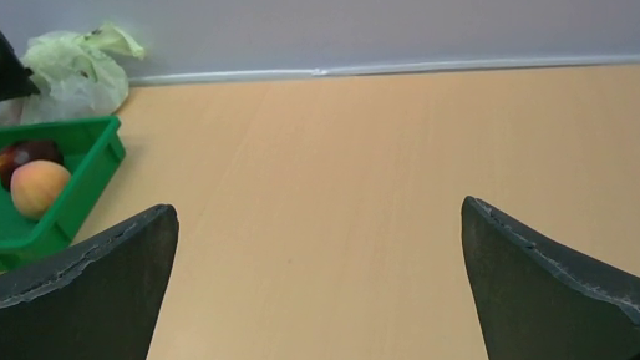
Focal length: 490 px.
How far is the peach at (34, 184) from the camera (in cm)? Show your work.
Actual span: about 7.1 cm
Opposite edges: (16, 208), (53, 162)
Span in the image = sqrt((53 - 16)^2 + (208 - 162)^2) = 59 px
Depth = focal length * actual span / span in the image = 490 * 7.1 / 59 = 59.0 cm
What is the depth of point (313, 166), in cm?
63.3
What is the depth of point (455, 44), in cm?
75.0
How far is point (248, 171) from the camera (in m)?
0.65
